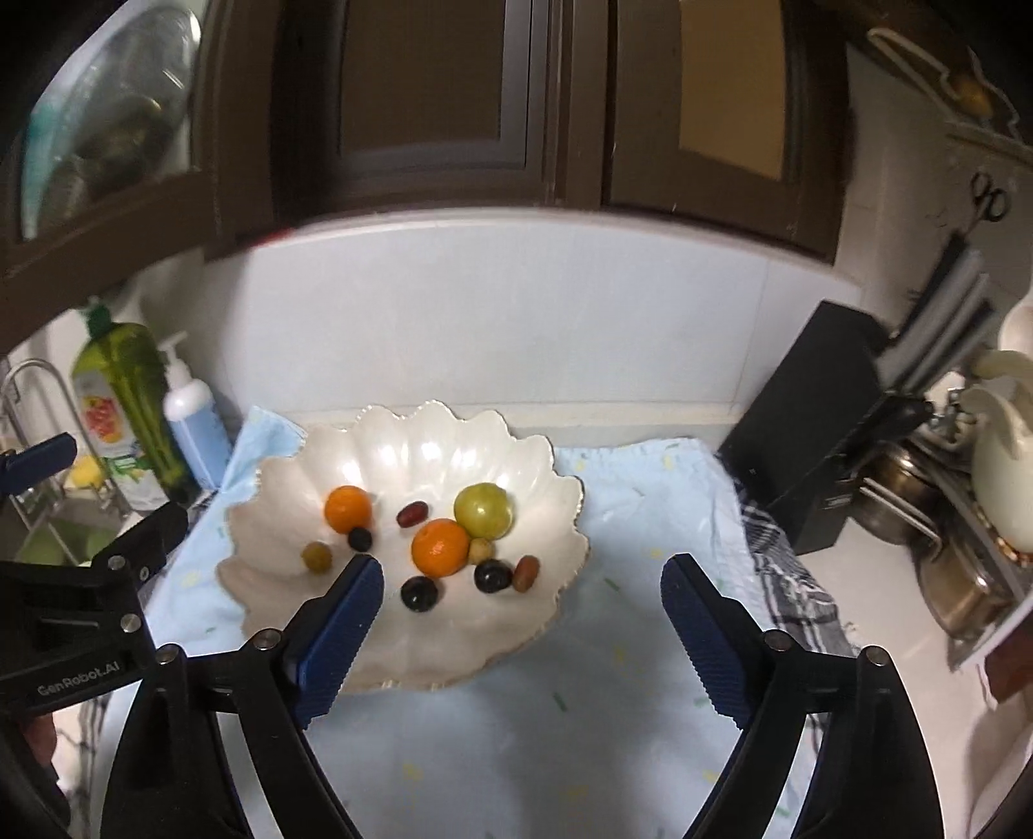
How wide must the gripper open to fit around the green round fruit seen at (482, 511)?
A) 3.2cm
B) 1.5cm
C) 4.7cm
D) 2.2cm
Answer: C) 4.7cm
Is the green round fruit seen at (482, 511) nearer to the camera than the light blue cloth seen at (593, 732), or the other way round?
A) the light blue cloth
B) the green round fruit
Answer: A) the light blue cloth
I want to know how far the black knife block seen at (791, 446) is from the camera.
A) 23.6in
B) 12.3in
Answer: B) 12.3in
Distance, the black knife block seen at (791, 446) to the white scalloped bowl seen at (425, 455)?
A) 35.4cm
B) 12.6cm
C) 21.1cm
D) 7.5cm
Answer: A) 35.4cm
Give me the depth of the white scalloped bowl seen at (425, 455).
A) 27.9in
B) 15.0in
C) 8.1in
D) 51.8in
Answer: B) 15.0in
